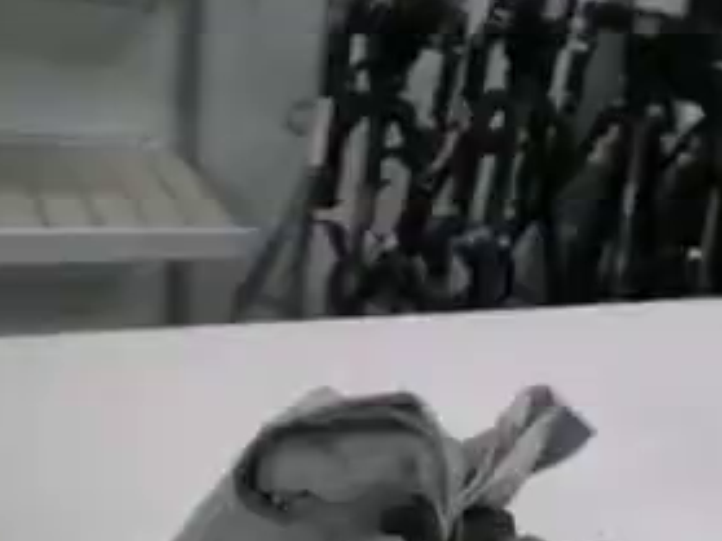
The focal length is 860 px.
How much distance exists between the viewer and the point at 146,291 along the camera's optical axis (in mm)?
1423

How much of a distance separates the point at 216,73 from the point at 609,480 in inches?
39.94

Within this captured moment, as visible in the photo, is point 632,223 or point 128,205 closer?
point 128,205

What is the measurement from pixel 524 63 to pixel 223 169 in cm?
52.5

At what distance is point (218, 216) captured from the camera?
3.750 feet

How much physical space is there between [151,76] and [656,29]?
0.85 meters

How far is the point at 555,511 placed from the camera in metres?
0.53

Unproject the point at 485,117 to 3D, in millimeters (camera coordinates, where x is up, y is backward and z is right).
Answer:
(235, -1331, 193)

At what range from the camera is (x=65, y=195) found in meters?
1.12

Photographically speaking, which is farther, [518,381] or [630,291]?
[630,291]

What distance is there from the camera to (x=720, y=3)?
2.01 m

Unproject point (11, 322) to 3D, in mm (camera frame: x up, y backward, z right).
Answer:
(-82, -1338, -540)

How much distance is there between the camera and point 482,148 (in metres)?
1.34

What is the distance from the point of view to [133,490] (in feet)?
1.59

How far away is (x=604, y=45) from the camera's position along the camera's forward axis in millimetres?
1632

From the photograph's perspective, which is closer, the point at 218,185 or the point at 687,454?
the point at 687,454

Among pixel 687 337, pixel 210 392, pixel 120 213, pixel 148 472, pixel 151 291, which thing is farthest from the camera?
pixel 151 291

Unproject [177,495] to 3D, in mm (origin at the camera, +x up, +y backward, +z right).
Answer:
(-129, -486, -105)

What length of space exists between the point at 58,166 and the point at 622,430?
88.6cm

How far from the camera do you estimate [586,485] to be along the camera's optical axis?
22.24 inches

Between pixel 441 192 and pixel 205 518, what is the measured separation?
1.00 m

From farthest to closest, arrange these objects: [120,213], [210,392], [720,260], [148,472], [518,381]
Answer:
[720,260] > [120,213] > [518,381] > [210,392] > [148,472]
